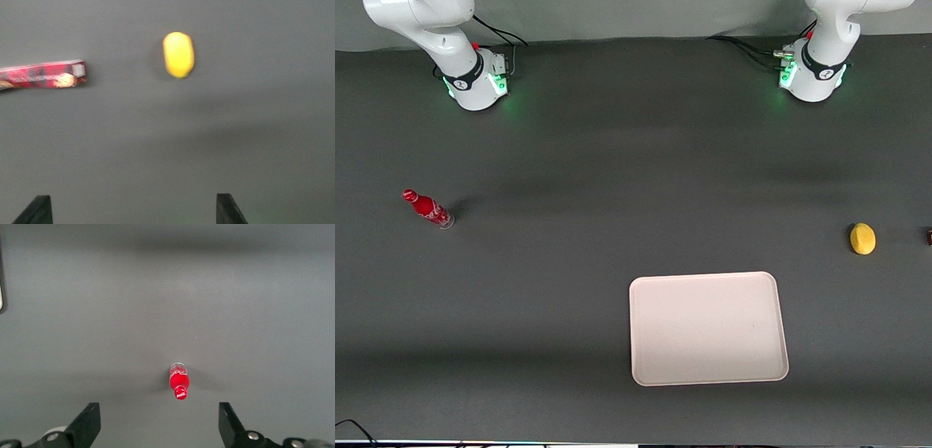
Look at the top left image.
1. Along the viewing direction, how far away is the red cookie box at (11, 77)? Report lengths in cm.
52.2
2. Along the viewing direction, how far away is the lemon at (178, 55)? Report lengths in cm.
51.5
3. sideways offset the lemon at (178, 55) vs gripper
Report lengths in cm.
right 6.2
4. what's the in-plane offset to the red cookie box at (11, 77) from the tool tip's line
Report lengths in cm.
left 24.8 / up 4.1
